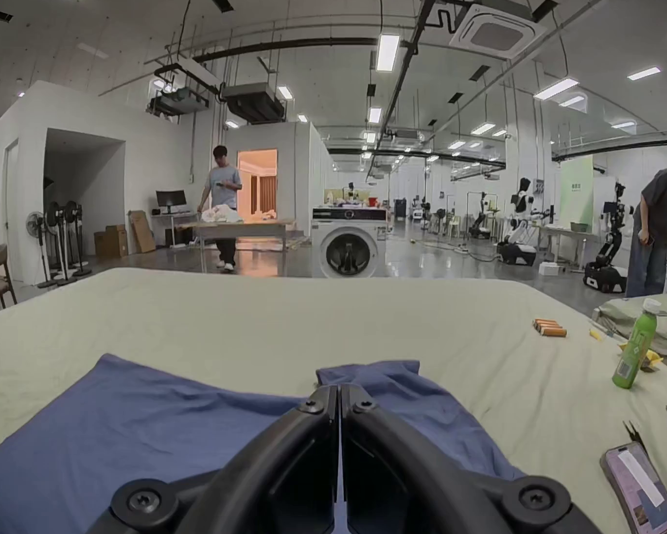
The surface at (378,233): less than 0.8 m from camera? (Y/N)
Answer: N.
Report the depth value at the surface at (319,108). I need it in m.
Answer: 8.35 m.
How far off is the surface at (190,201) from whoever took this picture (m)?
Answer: 6.30 m.
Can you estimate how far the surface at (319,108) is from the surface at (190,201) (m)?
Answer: 5.23 m.
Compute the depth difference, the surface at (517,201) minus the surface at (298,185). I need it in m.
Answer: -2.77 m.
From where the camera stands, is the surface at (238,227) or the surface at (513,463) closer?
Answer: The surface at (513,463).
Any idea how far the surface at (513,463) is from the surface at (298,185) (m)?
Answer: 7.13 m.
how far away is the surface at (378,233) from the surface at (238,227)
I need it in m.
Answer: 1.12 m.
